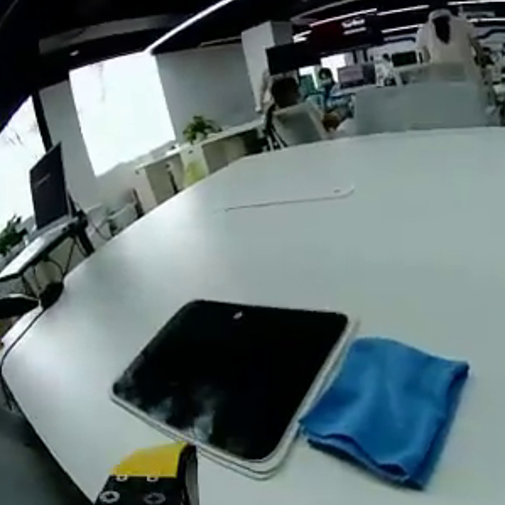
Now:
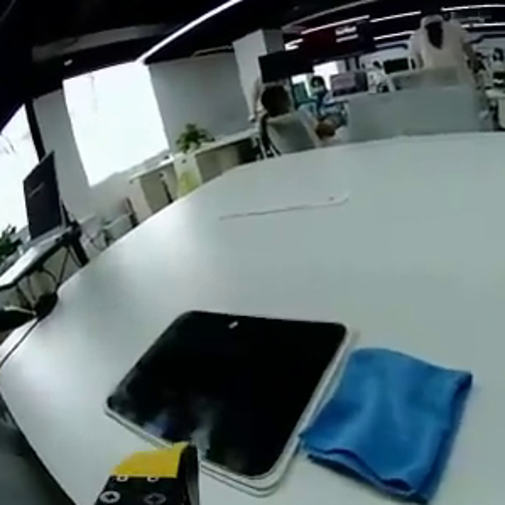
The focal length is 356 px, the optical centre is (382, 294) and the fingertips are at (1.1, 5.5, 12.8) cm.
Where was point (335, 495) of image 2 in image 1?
[333, 480]
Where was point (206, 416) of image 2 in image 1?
[209, 403]
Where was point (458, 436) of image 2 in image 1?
[454, 425]
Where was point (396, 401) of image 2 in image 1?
[394, 389]
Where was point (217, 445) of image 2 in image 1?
[219, 430]
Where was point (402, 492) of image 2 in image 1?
[397, 477]
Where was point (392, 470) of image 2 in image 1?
[388, 455]
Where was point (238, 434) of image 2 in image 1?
[240, 421]
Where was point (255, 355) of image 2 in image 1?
[259, 344]
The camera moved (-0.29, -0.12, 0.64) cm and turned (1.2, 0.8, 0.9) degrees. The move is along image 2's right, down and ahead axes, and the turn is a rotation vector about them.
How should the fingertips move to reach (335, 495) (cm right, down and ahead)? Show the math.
Match in image 1: (333, 480)
Lens distortion: too large to triangulate
Depth by eye ≈ 18.6 cm
Right of the camera ≈ -2.8 cm
Down from the camera ≈ 12.0 cm
Offset = (right, down, depth) − fingertips = (-2.8, 12.0, 18.6) − (1.1, 5.5, 12.8) = (-3.9, 6.5, 5.8) cm
Between the fingers? no
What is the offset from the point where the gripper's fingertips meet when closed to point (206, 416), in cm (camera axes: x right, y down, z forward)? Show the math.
Match in image 1: (209, 403)
Lens distortion: too large to triangulate
Depth by eye ≈ 24.3 cm
Right of the camera ≈ -13.7 cm
Down from the camera ≈ 9.6 cm
Offset = (right, down, depth) − fingertips = (-13.7, 9.6, 24.3) − (1.1, 5.5, 12.8) = (-14.8, 4.1, 11.5) cm
Between the fingers? no
